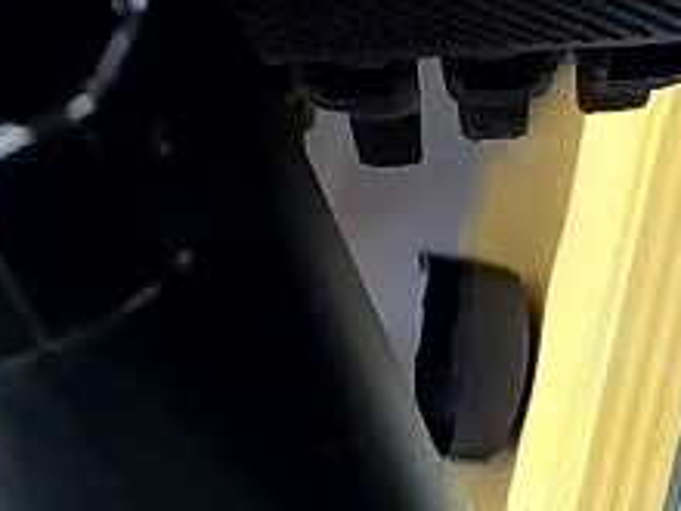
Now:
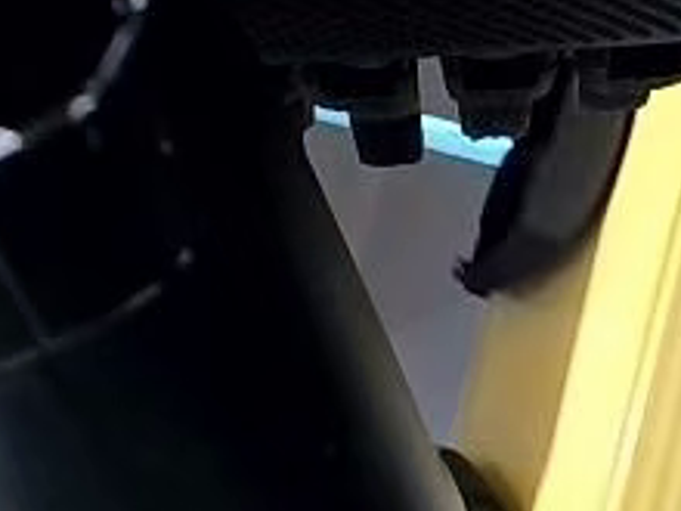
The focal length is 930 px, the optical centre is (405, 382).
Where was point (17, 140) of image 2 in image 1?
on the gripper
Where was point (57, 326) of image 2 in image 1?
on the gripper
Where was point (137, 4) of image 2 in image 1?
on the gripper
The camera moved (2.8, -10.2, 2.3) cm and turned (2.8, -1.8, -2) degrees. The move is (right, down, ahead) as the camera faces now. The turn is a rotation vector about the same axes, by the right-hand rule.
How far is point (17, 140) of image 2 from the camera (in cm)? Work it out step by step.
Same point in image 1: it moves with the camera, so can't triangulate
Estimated depth ≈ 5.2 cm
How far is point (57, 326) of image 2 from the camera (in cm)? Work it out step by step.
Same point in image 1: it moves with the camera, so can't triangulate
Estimated depth ≈ 5.5 cm
